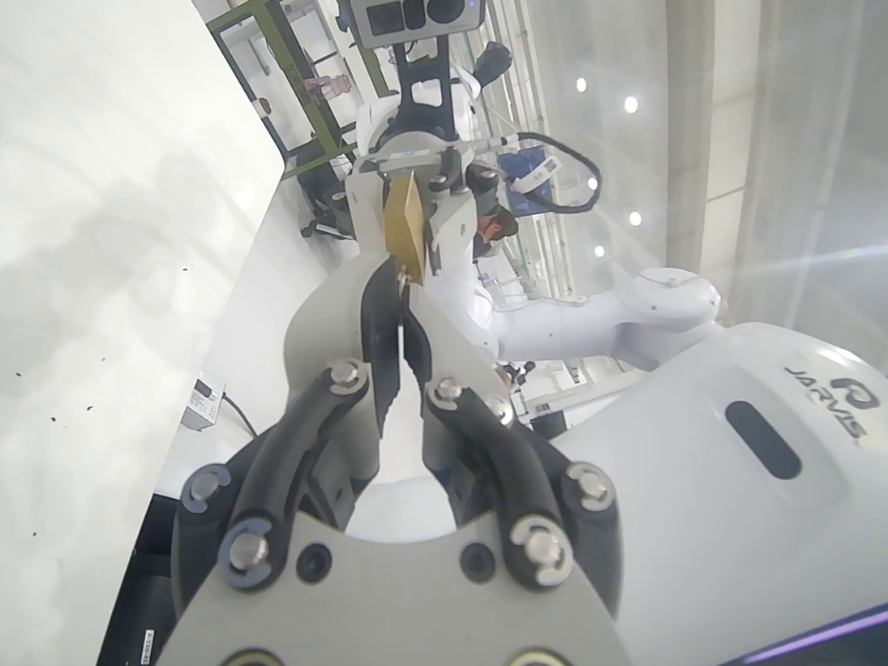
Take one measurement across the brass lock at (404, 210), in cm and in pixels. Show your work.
True span: about 3.8 cm
Endpoints: (404, 174), (404, 273)
Span in pixels = 273 - 174 = 99 px
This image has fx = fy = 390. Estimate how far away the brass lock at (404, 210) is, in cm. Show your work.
Distance from the camera = focal length * true span / span in pixels = 390 * 3.8 / 99 = 15.0 cm
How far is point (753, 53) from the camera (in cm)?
313.0
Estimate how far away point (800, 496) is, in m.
0.251
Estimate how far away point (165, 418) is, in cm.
26.1
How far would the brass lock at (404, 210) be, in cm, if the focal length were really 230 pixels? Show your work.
Distance from the camera = focal length * true span / span in pixels = 230 * 3.8 / 99 = 8.8 cm
